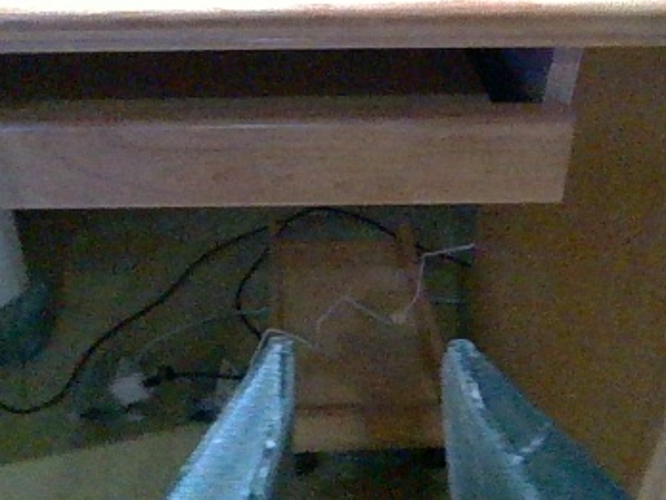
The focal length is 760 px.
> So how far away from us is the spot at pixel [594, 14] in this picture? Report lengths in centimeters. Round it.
Roughly 34 centimeters.
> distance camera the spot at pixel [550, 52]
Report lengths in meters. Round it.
Roughly 0.36 meters.
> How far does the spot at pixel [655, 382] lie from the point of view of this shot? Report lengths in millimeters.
Roughly 534 millimeters.
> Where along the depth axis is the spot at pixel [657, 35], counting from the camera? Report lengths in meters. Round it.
Roughly 0.35 meters.
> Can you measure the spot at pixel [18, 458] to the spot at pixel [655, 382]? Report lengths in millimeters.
Roughly 877 millimeters.
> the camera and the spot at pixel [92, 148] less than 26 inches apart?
Yes.
